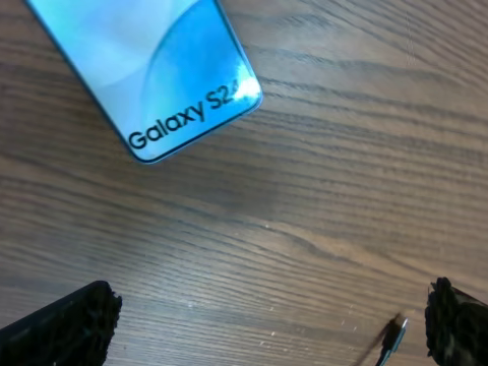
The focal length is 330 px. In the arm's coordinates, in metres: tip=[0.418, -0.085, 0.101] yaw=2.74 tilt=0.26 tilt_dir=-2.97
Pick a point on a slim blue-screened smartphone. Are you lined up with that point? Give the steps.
Slim blue-screened smartphone: at (151, 50)
Spot straight below the gripper: (235, 184)
Error right in the picture ≈ -0.038 m
Error up in the picture ≈ 0.073 m
Picture right, in the arm's axes = (cos(yaw), sin(yaw)) = (cos(2.74), sin(2.74)) = (-0.920, 0.391)
Picture up, in the arm's axes = (-sin(yaw), cos(yaw)) = (-0.391, -0.920)
Move = error right × picture right + error up × picture up = -0.038 × (-0.920, 0.391) + 0.073 × (-0.391, -0.920) = (0.006, -0.082) m
Goal = tip + move = (0.418, -0.085) + (0.006, -0.082) = (0.424, -0.167) m
Distance to move = √(0.006² + (-0.082)²) = 0.082 m
Lined up (within 0.02 m)? 0.082 ≥ 0.02, so no
